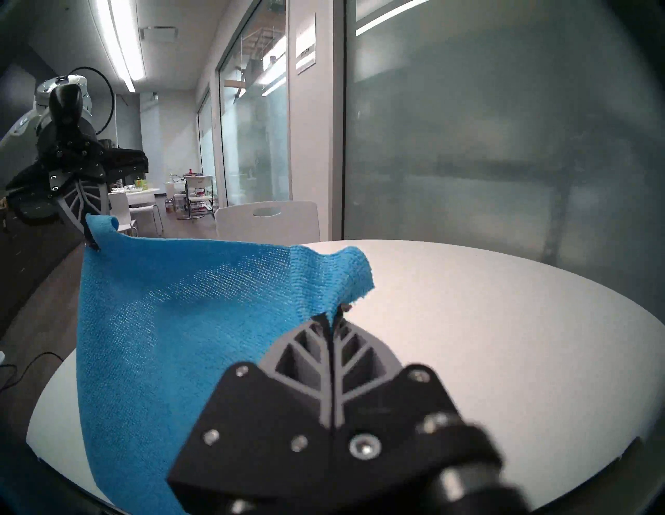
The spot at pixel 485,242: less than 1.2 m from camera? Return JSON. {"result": true}
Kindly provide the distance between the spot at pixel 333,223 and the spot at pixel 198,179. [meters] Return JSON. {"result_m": 4.07}
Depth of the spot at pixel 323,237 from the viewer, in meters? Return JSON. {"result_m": 1.36}
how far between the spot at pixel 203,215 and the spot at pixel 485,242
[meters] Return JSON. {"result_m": 5.17}
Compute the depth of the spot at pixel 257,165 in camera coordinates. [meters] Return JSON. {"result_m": 2.46}
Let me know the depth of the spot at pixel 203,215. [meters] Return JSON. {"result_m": 4.91}
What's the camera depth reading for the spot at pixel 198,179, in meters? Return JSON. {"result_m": 4.40}
